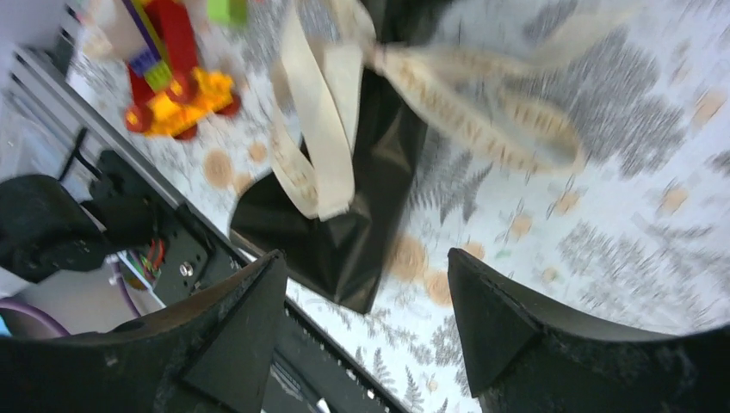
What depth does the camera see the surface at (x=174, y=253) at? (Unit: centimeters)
It's 42.0 cm away.

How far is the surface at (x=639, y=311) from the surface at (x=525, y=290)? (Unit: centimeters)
They're about 22.1 cm apart.

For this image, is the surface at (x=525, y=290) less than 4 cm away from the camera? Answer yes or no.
No.

